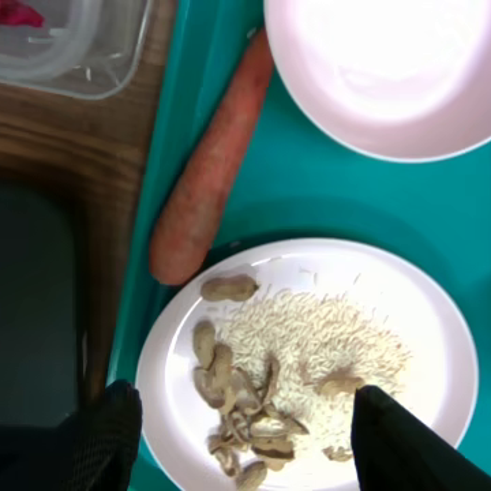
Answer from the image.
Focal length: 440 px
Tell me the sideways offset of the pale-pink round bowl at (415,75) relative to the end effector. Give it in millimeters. 78 mm right.
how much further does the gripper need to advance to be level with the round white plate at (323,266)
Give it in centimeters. 12.9 cm.
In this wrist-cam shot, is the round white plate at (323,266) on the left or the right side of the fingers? Right.
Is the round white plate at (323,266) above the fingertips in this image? Yes.
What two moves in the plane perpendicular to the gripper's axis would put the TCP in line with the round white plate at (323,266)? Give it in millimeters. 39 mm right, 37 mm down.
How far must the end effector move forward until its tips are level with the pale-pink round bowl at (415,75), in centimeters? 14.8 cm.
